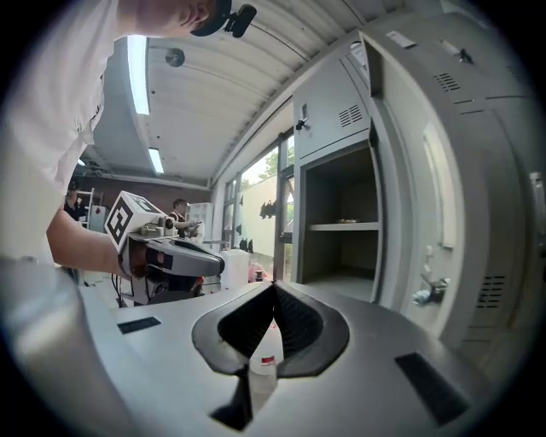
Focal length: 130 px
further back: pixel (295, 140) or pixel (225, 147):
pixel (225, 147)
which nearer pixel (368, 152) or pixel (295, 196):
pixel (368, 152)
pixel (264, 125) depth from viewpoint:
1.64 m
depth reading for pixel (222, 208):
3.63 m
